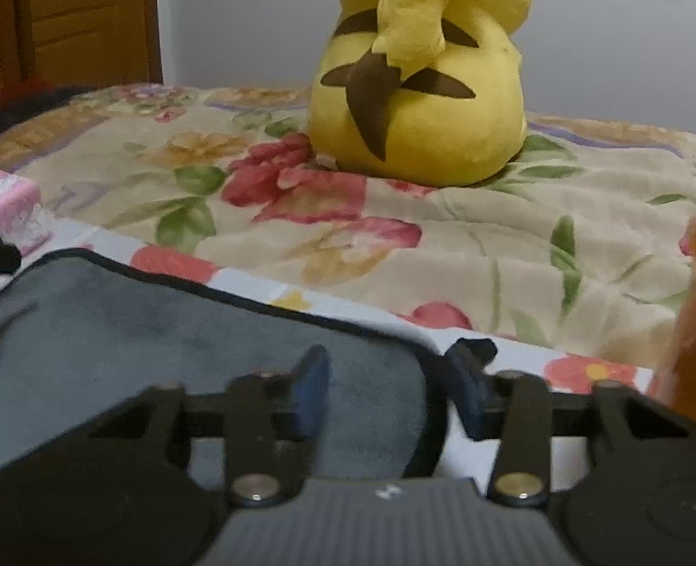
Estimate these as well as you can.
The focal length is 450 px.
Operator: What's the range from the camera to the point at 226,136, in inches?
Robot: 24 in
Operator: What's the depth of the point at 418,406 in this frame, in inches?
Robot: 7 in
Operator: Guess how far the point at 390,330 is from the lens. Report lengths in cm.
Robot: 24 cm
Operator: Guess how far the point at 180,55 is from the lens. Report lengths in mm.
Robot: 1631 mm
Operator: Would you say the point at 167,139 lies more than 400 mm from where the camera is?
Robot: yep
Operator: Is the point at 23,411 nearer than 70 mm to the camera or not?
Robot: nope
